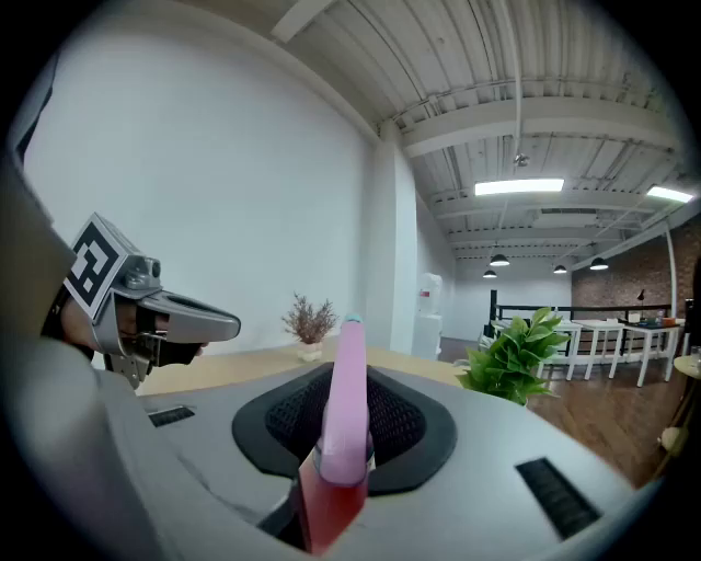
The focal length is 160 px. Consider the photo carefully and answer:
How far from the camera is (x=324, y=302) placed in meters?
1.045

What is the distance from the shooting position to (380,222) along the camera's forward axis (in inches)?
51.03

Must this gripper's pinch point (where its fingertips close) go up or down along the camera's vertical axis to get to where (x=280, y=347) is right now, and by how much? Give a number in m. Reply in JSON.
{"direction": "down", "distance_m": 0.317}

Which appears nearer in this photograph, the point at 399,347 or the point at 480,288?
the point at 399,347

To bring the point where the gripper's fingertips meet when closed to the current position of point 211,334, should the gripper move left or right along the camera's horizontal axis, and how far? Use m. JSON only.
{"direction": "left", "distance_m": 0.146}

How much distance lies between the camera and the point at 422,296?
66.68 inches

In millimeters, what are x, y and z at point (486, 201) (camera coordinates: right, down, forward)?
(2294, -1316, 2195)

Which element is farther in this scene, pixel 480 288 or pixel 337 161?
pixel 480 288

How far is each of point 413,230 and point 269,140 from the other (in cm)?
133.8

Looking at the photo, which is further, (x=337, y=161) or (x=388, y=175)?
(x=388, y=175)

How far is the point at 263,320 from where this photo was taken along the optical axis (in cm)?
76.4

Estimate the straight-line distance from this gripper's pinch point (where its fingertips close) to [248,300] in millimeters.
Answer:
773

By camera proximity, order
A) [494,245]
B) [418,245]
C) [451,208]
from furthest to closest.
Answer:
1. [494,245]
2. [451,208]
3. [418,245]

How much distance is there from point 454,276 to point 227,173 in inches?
202.88

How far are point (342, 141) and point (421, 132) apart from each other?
91.2cm

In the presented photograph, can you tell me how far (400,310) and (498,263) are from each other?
3263mm

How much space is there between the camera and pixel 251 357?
0.631 metres

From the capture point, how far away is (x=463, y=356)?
7.994ft

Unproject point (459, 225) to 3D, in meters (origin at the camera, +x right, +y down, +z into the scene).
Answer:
(2.489, -1.233, 3.333)

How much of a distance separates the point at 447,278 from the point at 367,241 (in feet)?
10.682

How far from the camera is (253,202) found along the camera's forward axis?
0.698 meters

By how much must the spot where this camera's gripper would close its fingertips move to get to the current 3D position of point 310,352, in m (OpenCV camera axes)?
(-0.167, 0.259, 0.549)

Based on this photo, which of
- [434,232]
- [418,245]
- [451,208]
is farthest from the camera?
[434,232]

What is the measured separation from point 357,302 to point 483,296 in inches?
164.19

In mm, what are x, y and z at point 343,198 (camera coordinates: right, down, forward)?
(-60, -577, 1128)

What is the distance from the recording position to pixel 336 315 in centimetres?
111.7

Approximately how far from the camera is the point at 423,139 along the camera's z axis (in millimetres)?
1282
